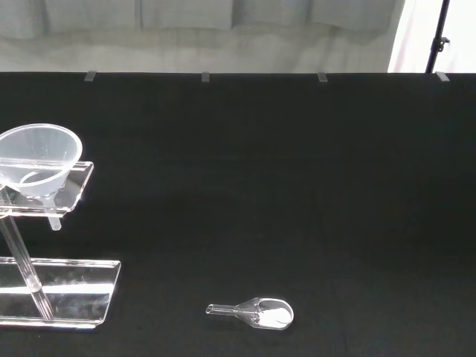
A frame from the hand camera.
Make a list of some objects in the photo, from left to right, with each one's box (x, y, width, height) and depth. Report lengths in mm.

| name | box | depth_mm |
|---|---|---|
| clear acrylic stand | [0, 161, 120, 168] | 584 |
| translucent plastic funnel | [0, 124, 83, 73] | 482 |
| clear glass scoop | [206, 298, 88, 32] | 570 |

